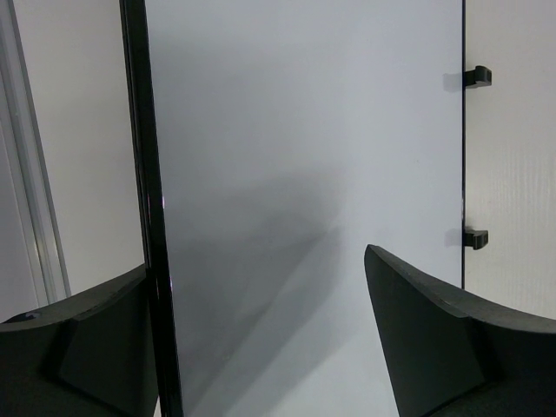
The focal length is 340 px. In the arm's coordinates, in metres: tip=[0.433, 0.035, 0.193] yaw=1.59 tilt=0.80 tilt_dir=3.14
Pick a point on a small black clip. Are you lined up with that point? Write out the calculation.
Small black clip: pixel (479, 77)
Going straight down, the gripper lands at: (276, 244)
Error right in the picture ≈ 0.181 m
Error up in the picture ≈ 0.124 m
Picture right, in the arm's axes = (cos(yaw), sin(yaw)) = (cos(1.59), sin(1.59)) = (-0.019, 1.000)
Picture up, in the arm's axes = (-sin(yaw), cos(yaw)) = (-1.000, -0.019)
Move = error right × picture right + error up × picture up = 0.181 × (-0.019, 1.000) + 0.124 × (-1.000, -0.019) = (-0.127, 0.179) m
Target = tip + move = (0.433, 0.035) + (-0.127, 0.179) = (0.306, 0.214) m
Distance to move = √((-0.127)² + 0.179²) = 0.219 m
Lined up (within 0.02 m)? 0.219 ≥ 0.02, so no
